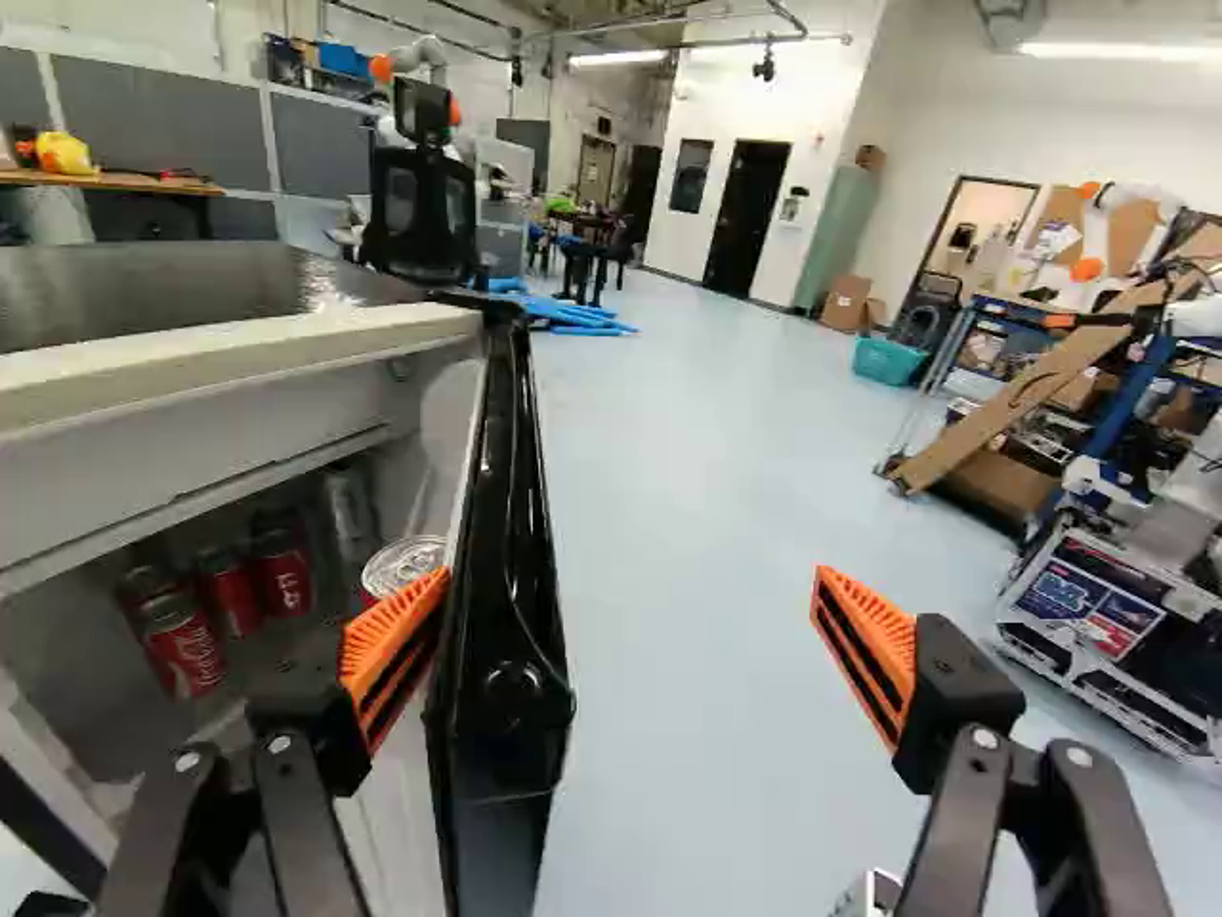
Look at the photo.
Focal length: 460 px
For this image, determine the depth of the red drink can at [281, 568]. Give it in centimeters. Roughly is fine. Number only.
55
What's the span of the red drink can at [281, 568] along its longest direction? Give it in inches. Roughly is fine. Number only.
5
